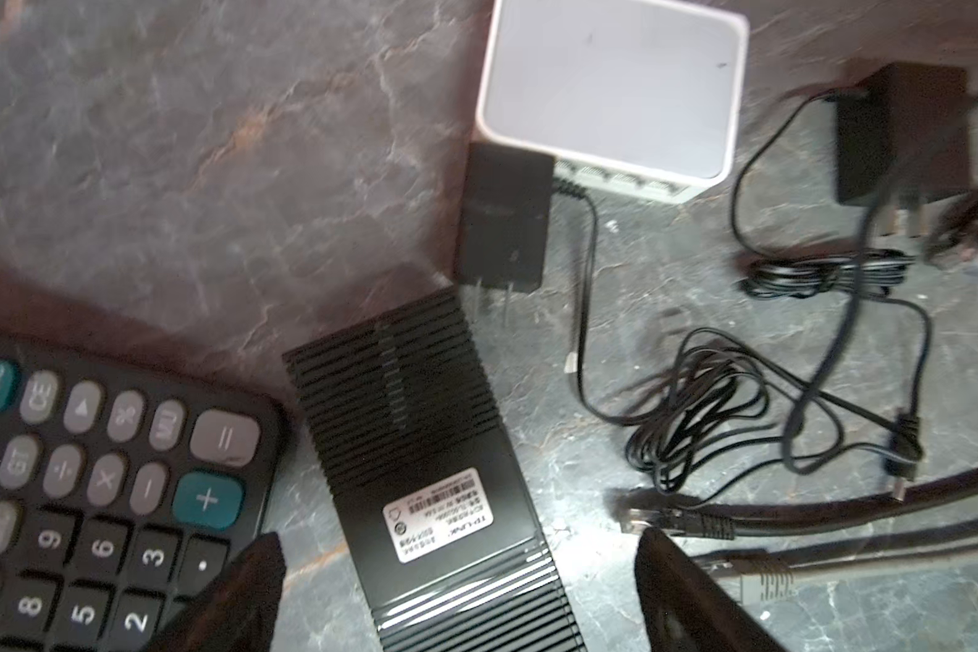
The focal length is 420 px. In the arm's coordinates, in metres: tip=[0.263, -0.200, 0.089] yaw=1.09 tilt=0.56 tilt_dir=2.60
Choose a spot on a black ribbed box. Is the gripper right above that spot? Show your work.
Black ribbed box: pixel (434, 494)
Spot straight below the gripper: (448, 483)
Gap right in the image ≈ -0.005 m
Gap up in the image ≈ -0.003 m
Image right, in the arm's axes = (cos(yaw), sin(yaw)) = (cos(1.09), sin(1.09)) = (0.462, 0.887)
Image up, in the arm's axes = (-sin(yaw), cos(yaw)) = (-0.887, 0.462)
Move = gap right × image right + gap up × image up = -0.005 × (0.462, 0.887) + (-0.003) × (-0.887, 0.462) = (0.000, -0.006) m
Goal = tip + move = (0.263, -0.200) + (0.000, -0.006) = (0.263, -0.206) m
Distance to move = √(0.000² + (-0.006)²) = 0.006 m
Lined up (within 0.02 m)? 0.006 < 0.02, so yes
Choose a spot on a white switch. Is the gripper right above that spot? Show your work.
White switch: pixel (609, 76)
Spot straight below the gripper: (448, 483)
Gap right in the image ≈ 0.064 m
Gap up in the image ≈ 0.146 m
Image right, in the arm's axes = (cos(yaw), sin(yaw)) = (cos(1.09), sin(1.09)) = (0.462, 0.887)
Image up, in the arm's axes = (-sin(yaw), cos(yaw)) = (-0.887, 0.462)
Move = gap right × image right + gap up × image up = 0.064 × (0.462, 0.887) + 0.146 × (-0.887, 0.462) = (-0.100, 0.124) m
Goal = tip + move = (0.263, -0.200) + (-0.100, 0.124) = (0.163, -0.076) m
Distance to move = √((-0.100)² + 0.124²) = 0.159 m
Lined up (within 0.02 m)? 0.159 ≥ 0.02, so no
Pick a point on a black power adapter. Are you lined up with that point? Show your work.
Black power adapter: pixel (505, 217)
Spot straight below the gripper: (448, 483)
Gap right in the image ≈ 0.020 m
Gap up in the image ≈ 0.091 m
Image right, in the arm's axes = (cos(yaw), sin(yaw)) = (cos(1.09), sin(1.09)) = (0.462, 0.887)
Image up, in the arm's axes = (-sin(yaw), cos(yaw)) = (-0.887, 0.462)
Move = gap right × image right + gap up × image up = 0.020 × (0.462, 0.887) + 0.091 × (-0.887, 0.462) = (-0.071, 0.060) m
Goal = tip + move = (0.263, -0.200) + (-0.071, 0.060) = (0.192, -0.140) m
Distance to move = √((-0.071)² + 0.060²) = 0.093 m
Lined up (within 0.02 m)? 0.093 ≥ 0.02, so no
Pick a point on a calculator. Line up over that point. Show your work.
Calculator: pixel (62, 494)
Spot straight below the gripper: (448, 483)
Gap right in the image ≈ -0.135 m
Gap up in the image ≈ -0.002 m
Image right, in the arm's axes = (cos(yaw), sin(yaw)) = (cos(1.09), sin(1.09)) = (0.462, 0.887)
Image up, in the arm's axes = (-sin(yaw), cos(yaw)) = (-0.887, 0.462)
Move = gap right × image right + gap up × image up = -0.135 × (0.462, 0.887) + (-0.002) × (-0.887, 0.462) = (-0.061, -0.121) m
Goal = tip + move = (0.263, -0.200) + (-0.061, -0.121) = (0.202, -0.321) m
Distance to move = √((-0.061)² + (-0.121)²) = 0.136 m
Already lined up (within 0.02 m)? 0.136 ≥ 0.02, so no
